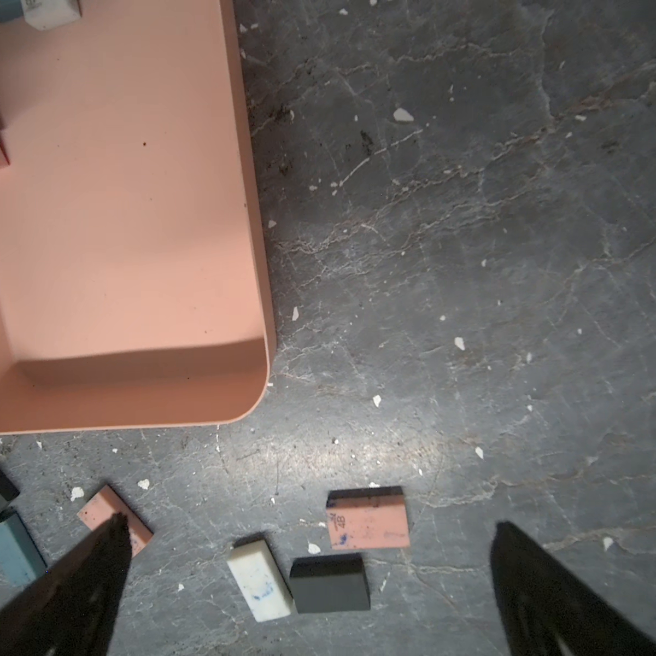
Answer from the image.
After rotating the photo 90 degrees counterclockwise, is the pink eraser at (364, 520) lower or higher than the white eraser at (251, 563)?
higher
Starting at the white eraser at (251, 563) in the picture, which direction, right or left, leads horizontally to the pink eraser at (364, 520)?
right
